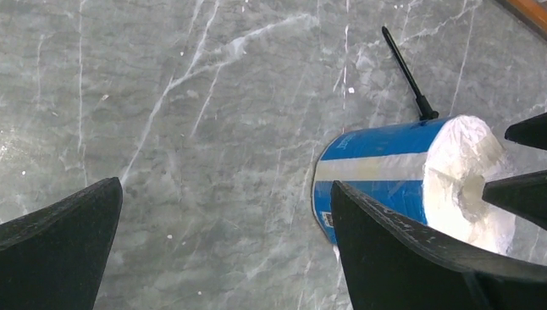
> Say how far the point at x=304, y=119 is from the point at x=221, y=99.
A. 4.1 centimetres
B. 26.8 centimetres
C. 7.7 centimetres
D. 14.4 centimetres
C.
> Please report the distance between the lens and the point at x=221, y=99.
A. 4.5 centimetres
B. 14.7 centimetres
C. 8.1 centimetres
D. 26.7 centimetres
D.
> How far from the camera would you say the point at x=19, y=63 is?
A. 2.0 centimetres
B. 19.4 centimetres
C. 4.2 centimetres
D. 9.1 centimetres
B.
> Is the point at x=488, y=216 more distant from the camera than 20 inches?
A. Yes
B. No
B.
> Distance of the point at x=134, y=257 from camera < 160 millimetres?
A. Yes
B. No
B.
